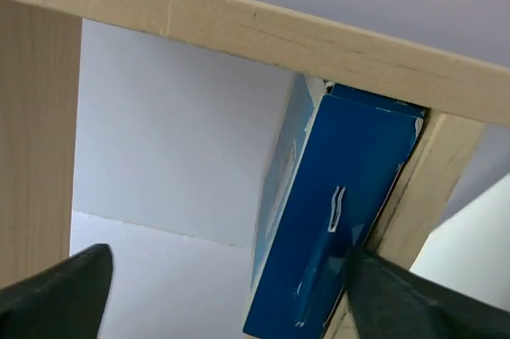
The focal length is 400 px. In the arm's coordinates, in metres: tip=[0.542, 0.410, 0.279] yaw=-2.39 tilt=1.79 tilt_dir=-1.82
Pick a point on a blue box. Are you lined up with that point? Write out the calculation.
Blue box: at (345, 141)
Spot straight below the gripper: (314, 273)
Error right in the picture ≈ 0.045 m
Error up in the picture ≈ -0.024 m (measured parallel to the ground, though from here the point appears above the landing spot)
Picture right, in the arm's axes = (cos(yaw), sin(yaw)) = (cos(-2.39), sin(-2.39)) = (-0.731, -0.683)
Picture up, in the arm's axes = (-sin(yaw), cos(yaw)) = (0.683, -0.731)
Move = error right · picture right + error up · picture up = 0.045 · (-0.731, -0.683) + (-0.024) · (0.683, -0.731) = (-0.049, -0.013) m
Goal = tip + move = (0.542, 0.410) + (-0.049, -0.013) = (0.493, 0.397) m
Length of the move = √((-0.049)² + (-0.013)²) = 0.051 m
Lined up (within 0.02 m)? 0.051 ≥ 0.02, so no
